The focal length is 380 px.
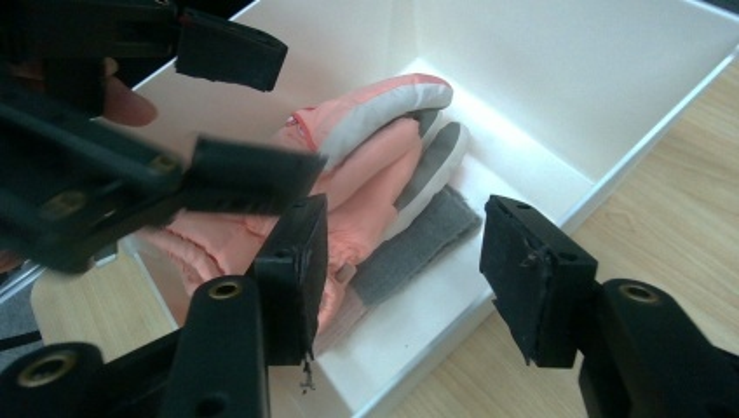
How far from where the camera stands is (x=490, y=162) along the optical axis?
30.5 cm

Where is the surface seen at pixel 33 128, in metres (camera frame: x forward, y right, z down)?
(0.084, -0.075, -0.018)

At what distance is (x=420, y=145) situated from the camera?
0.804ft

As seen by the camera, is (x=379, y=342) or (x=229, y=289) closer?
(x=229, y=289)

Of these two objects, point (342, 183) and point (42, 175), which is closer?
point (42, 175)

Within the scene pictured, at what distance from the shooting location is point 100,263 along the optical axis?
336 millimetres

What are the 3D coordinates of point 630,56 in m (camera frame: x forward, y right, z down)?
(0.200, 0.140, -0.082)

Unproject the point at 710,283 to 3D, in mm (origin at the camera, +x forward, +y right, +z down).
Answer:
(248, 226, 48)

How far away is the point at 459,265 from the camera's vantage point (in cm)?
27.7

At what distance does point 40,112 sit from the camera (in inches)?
3.39

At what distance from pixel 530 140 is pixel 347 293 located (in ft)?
0.626

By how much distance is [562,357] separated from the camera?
3.01 inches

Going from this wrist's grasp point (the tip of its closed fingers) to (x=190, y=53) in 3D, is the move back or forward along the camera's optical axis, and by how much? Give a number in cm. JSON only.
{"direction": "forward", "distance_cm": 3.5}

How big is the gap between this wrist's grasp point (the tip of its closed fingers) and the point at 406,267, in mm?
165

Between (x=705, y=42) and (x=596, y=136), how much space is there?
91mm

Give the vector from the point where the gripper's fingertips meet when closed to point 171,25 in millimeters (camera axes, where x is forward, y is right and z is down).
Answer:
(25, -81, -76)

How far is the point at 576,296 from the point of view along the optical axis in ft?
0.238

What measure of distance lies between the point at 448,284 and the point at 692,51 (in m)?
0.186

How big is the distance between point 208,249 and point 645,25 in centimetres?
24.0

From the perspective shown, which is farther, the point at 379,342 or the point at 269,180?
the point at 379,342

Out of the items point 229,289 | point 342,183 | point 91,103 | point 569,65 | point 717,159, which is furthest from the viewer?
point 717,159

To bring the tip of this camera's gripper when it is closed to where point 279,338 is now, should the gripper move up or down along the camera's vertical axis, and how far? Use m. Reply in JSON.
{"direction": "down", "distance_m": 0.018}

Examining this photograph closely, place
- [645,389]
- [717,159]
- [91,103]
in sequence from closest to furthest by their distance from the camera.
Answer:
[645,389] < [91,103] < [717,159]

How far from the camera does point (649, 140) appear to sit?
0.149 meters

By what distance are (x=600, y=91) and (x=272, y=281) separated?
24.1 cm

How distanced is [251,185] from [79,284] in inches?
13.15

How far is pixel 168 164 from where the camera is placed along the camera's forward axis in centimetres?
9.4
